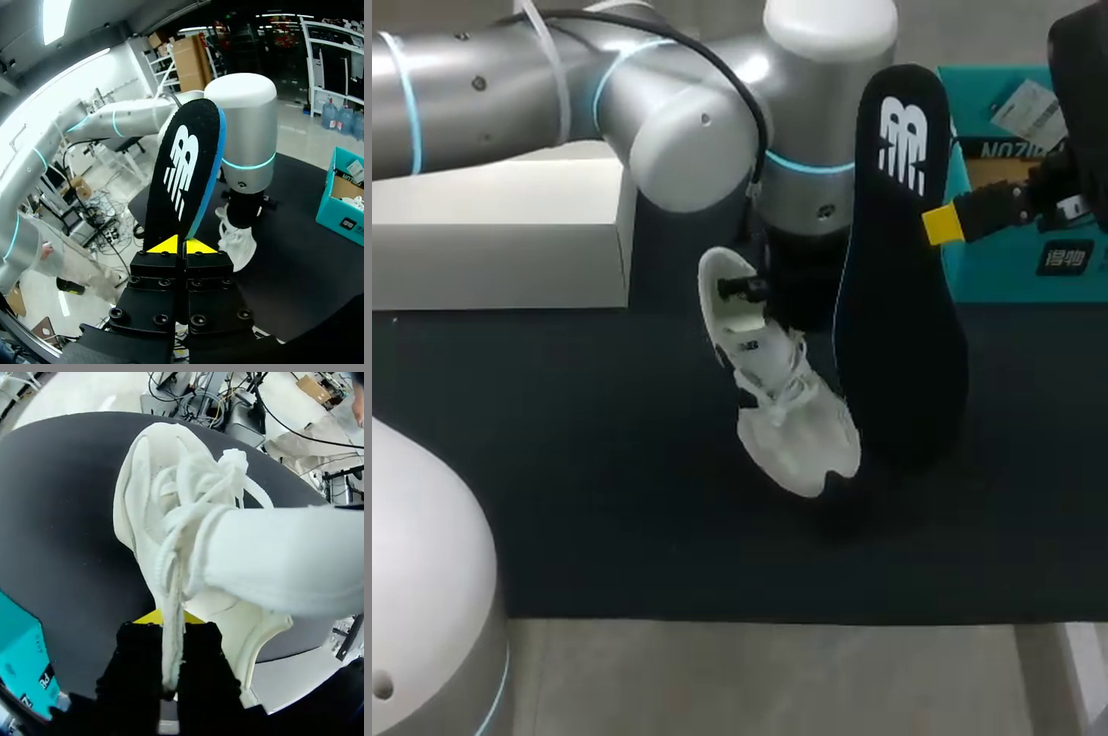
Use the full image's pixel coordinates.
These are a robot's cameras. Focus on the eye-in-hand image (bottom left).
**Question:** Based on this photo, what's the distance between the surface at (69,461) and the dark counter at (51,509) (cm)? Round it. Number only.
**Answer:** 9

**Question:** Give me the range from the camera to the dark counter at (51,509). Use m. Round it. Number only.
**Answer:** 0.18

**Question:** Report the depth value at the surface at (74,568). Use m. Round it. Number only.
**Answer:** 0.20

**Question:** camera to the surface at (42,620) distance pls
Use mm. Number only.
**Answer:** 200

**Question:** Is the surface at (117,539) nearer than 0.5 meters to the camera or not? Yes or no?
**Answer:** Yes

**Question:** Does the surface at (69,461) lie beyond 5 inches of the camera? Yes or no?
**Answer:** Yes

